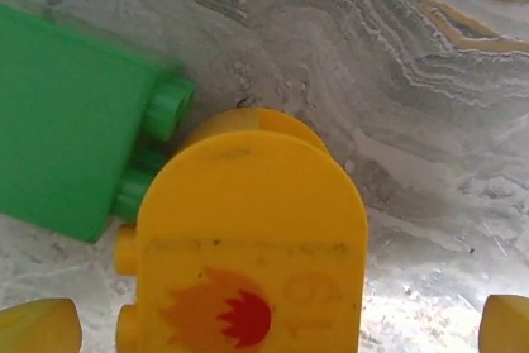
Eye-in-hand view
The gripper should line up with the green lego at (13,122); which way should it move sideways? left
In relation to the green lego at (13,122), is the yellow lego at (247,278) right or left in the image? right
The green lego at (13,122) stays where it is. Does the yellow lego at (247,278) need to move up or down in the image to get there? up
